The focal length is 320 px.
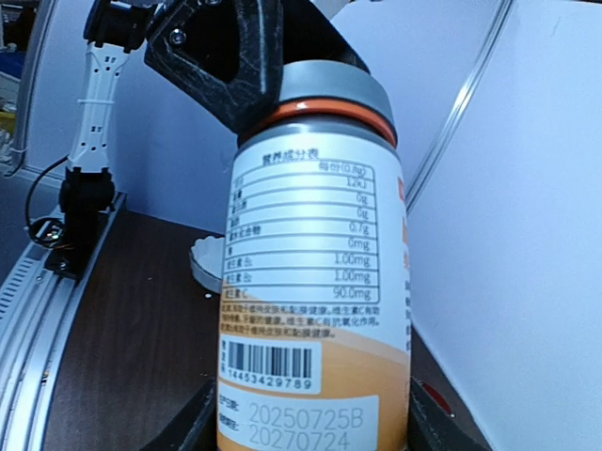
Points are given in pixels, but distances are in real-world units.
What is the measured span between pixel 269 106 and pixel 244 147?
0.046ft

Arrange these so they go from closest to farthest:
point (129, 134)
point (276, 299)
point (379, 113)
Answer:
point (276, 299) < point (379, 113) < point (129, 134)

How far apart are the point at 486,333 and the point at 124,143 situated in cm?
88.1

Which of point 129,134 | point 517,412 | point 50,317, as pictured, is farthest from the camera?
point 129,134

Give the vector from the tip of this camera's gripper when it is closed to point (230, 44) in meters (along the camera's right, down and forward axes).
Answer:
(-0.033, -0.129, 0.024)

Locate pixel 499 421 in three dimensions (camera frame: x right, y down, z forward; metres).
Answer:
(0.388, 0.396, 0.470)

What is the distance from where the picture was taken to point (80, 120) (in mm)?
371

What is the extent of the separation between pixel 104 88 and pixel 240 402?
0.480 meters

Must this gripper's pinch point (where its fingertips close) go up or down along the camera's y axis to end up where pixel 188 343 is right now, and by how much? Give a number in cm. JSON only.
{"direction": "down", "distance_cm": 12.0}

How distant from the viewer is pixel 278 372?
2.41 inches

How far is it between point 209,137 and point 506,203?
0.678 meters

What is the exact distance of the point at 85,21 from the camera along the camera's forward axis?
446 millimetres

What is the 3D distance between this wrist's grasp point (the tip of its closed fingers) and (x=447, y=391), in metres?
0.625

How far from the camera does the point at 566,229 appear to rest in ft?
1.569

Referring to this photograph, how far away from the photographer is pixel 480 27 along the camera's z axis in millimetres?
678

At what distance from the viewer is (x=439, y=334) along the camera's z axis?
68.7cm

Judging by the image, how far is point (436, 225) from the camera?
2.606 ft

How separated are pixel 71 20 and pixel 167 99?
28.9cm

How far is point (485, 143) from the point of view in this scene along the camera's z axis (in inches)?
27.67

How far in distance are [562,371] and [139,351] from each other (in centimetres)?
69.8

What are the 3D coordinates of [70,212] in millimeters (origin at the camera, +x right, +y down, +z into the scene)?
(-375, -17, 414)

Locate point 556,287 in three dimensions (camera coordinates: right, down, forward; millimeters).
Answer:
(478, 123, 470)

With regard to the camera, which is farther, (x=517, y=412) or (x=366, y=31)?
(x=366, y=31)

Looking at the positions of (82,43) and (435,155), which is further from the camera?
(435,155)

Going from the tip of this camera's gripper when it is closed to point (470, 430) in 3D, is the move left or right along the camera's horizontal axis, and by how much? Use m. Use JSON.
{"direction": "right", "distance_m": 0.319}

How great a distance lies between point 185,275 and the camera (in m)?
0.548

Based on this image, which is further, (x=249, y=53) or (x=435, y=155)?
(x=435, y=155)
